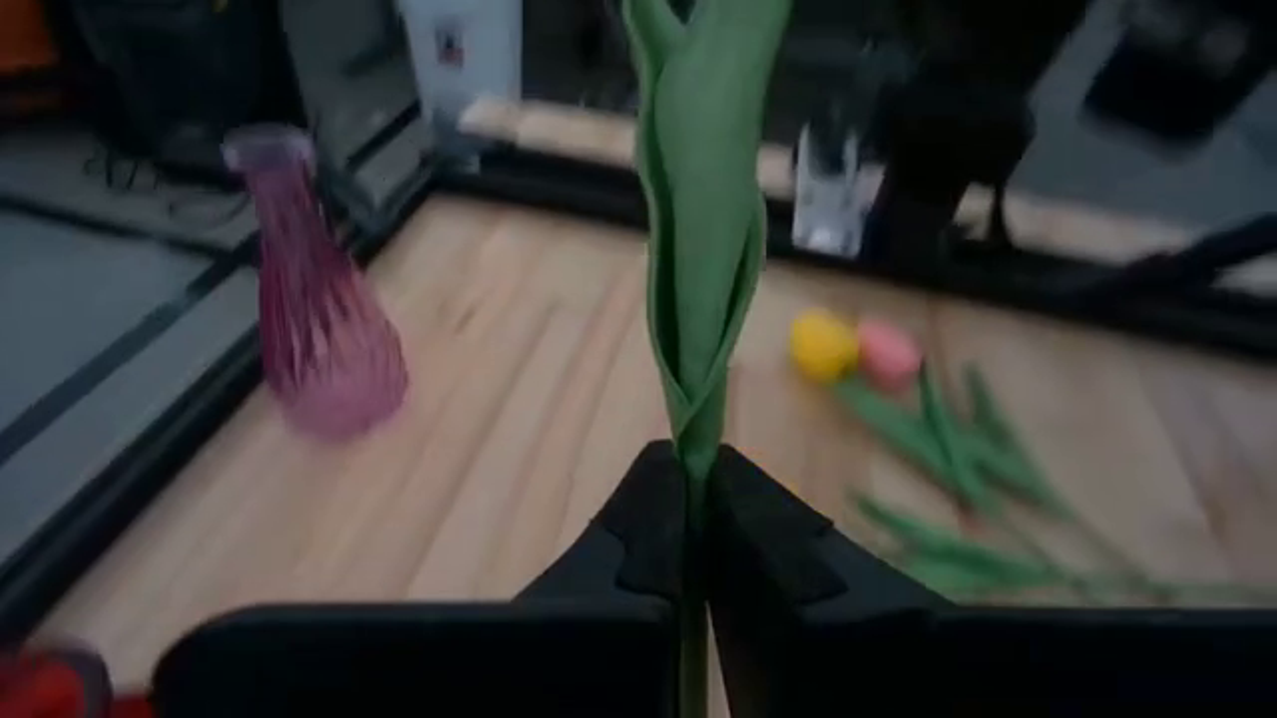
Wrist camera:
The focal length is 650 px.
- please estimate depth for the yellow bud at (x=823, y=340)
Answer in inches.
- 15.1 in.
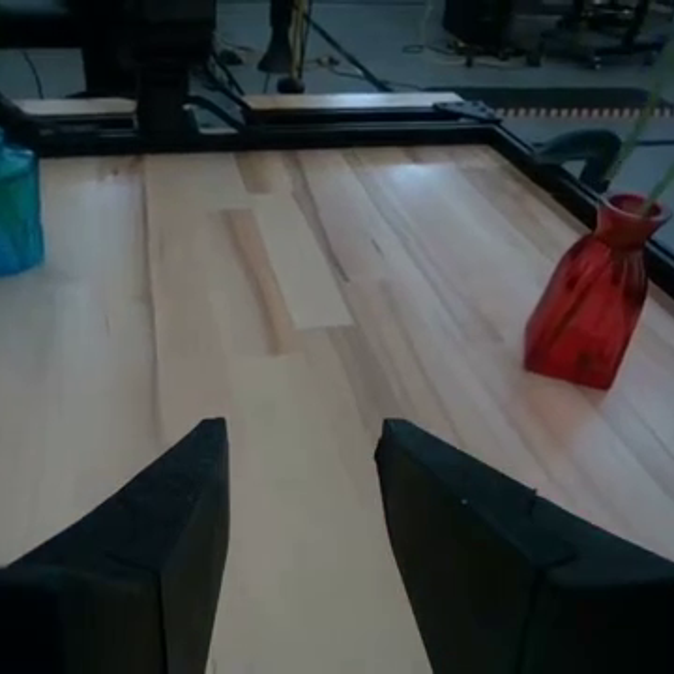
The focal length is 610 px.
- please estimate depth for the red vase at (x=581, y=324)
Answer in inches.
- 14.3 in.
